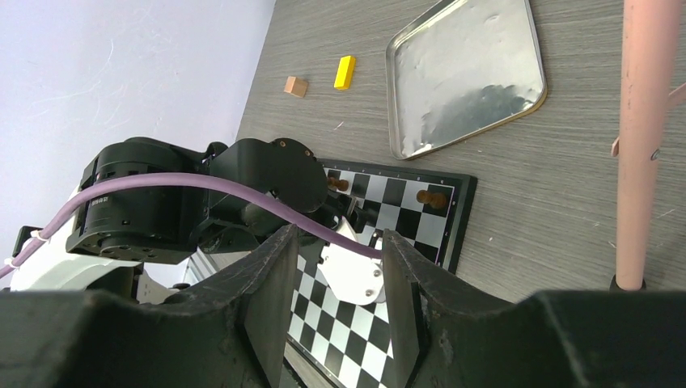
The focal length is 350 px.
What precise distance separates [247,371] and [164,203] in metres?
0.196

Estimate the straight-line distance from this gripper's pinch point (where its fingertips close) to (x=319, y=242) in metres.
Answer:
0.190

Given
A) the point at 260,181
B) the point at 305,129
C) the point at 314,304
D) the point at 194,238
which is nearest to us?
the point at 260,181

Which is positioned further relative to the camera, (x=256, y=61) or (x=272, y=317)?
(x=256, y=61)

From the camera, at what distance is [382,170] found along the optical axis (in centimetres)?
44.3

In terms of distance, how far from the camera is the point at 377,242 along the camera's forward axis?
41.7cm

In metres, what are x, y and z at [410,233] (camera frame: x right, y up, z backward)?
(0.073, -0.042, -0.389)

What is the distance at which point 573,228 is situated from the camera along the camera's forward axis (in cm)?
28.3

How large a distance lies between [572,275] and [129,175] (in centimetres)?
33.9

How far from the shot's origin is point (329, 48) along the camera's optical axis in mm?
628

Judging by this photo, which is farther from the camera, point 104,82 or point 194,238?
point 104,82

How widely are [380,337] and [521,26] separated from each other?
1.182ft

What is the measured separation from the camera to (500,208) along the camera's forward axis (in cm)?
33.2

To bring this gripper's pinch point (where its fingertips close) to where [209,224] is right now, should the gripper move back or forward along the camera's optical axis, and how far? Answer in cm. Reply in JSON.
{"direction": "forward", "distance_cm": 9.4}

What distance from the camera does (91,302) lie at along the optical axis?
3.4 centimetres

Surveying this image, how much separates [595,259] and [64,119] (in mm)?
955

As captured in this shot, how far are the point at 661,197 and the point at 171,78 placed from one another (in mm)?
920

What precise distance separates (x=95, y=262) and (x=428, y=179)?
0.314 metres

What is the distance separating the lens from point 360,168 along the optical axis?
475 millimetres

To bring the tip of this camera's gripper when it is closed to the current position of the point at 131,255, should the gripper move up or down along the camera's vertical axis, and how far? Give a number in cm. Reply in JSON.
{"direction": "down", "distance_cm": 2.5}

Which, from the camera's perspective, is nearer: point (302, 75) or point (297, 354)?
point (297, 354)

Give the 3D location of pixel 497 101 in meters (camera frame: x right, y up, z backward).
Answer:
(0.155, 0.095, -0.354)

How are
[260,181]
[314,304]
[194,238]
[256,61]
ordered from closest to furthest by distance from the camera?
[260,181] < [194,238] < [314,304] < [256,61]

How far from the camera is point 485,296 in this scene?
0.076 meters

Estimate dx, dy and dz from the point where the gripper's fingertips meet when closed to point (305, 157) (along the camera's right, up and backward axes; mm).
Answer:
(-25, 44, -102)

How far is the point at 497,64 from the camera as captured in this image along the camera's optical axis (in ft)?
1.189

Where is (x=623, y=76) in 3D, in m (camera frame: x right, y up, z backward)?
(0.097, 0.042, -0.121)
